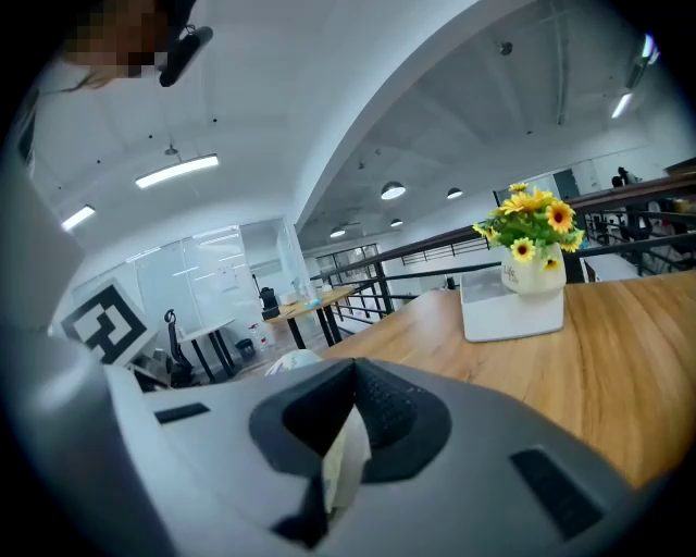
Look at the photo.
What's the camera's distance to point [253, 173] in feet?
9
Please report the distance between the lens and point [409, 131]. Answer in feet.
9
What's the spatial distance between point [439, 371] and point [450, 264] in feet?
23
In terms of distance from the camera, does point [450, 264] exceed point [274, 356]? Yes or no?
yes
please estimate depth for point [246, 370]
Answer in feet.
7
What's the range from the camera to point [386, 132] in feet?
9
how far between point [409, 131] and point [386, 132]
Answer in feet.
2
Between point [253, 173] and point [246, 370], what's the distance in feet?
12
